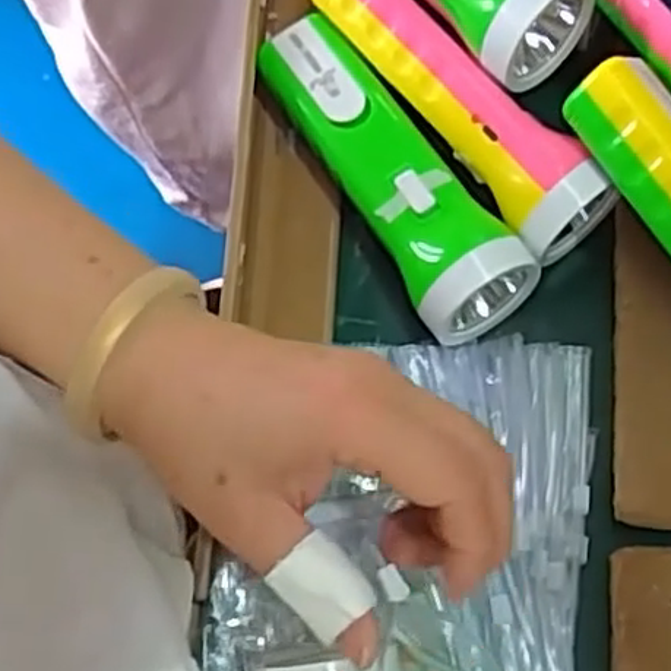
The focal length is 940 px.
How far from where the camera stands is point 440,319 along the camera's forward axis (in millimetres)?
398

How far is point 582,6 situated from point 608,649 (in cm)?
26.5

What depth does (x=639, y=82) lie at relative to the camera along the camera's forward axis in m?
0.370

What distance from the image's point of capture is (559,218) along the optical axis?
1.277ft

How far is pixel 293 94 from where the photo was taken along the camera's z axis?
44.4cm

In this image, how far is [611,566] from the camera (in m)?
0.370

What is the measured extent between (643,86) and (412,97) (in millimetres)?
102

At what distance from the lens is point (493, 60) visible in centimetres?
40.2

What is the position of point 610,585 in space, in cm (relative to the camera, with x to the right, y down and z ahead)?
(11.3, 10.2, 36.7)

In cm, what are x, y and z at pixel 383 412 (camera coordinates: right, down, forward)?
(1.5, 2.3, 27.8)

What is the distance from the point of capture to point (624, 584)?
0.364m

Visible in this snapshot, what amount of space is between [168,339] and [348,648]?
0.114 metres

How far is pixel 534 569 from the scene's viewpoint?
1.175 feet

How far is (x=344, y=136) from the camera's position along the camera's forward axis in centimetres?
42.8

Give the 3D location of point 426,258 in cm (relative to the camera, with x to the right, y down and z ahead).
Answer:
(3.9, -3.2, 40.0)
